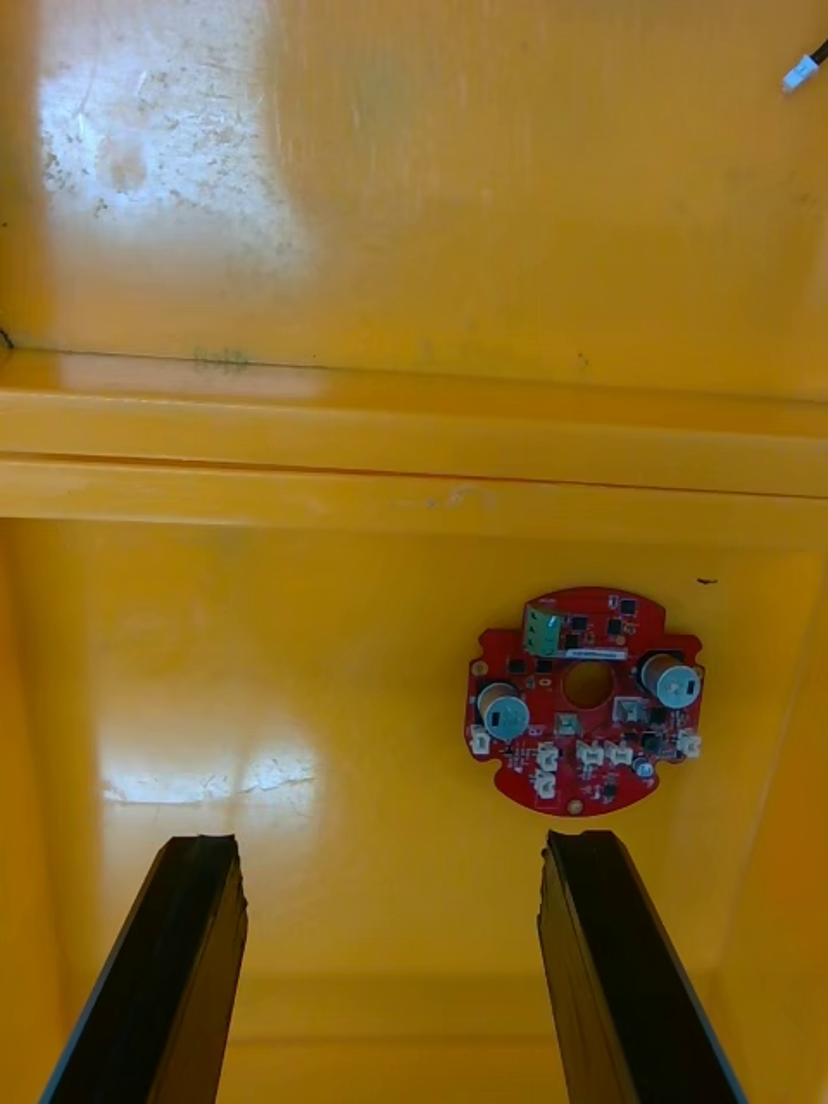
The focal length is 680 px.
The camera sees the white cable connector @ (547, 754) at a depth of 25.5 cm.
